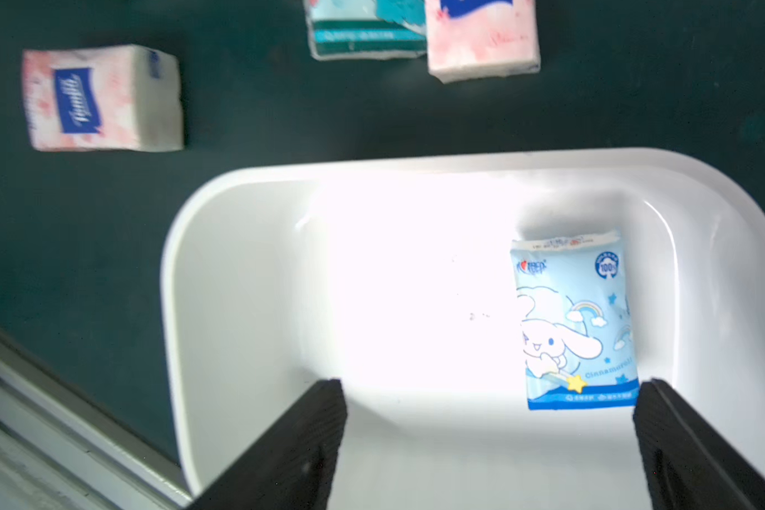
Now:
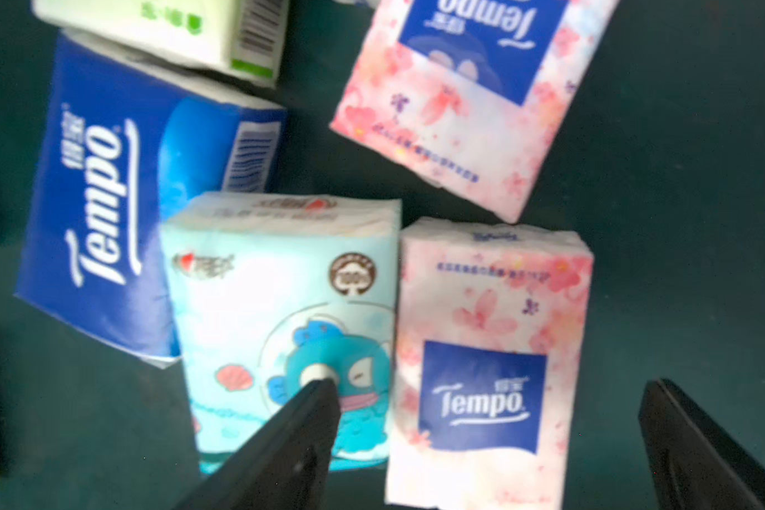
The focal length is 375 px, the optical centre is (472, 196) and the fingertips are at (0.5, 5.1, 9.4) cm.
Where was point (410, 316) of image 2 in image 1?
out of view
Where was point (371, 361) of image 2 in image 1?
out of view
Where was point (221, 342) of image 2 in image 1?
out of view
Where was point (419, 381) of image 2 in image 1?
out of view
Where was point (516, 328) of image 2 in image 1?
out of view
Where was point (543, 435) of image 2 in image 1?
out of view
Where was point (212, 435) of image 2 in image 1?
[326, 3]
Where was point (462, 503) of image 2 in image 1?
[473, 52]
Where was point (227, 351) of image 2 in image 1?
out of view
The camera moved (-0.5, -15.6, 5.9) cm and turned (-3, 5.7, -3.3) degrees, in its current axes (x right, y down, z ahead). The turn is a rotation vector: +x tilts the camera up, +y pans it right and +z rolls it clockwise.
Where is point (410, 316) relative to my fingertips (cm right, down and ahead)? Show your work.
Match in image 1: out of view, so can't triangulate
Estimated depth ≈ 9.9 cm
Right of the camera ≈ -1.6 cm
Down from the camera ≈ 3.0 cm
Offset = (right, down, depth) - fingertips = (-1.6, 3.0, 9.9) - (0.5, 5.1, 9.4) = (-2.1, -2.1, 0.5) cm
Would the fingertips close on that exact spot? maybe
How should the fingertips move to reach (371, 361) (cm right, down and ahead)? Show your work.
Match in image 1: out of view, so can't triangulate
Estimated depth ≈ 9.9 cm
Right of the camera ≈ -2.7 cm
Down from the camera ≈ 4.0 cm
Offset = (right, down, depth) - fingertips = (-2.7, 4.0, 9.9) - (0.5, 5.1, 9.4) = (-3.2, -1.1, 0.5) cm
Would the fingertips close on that exact spot? maybe
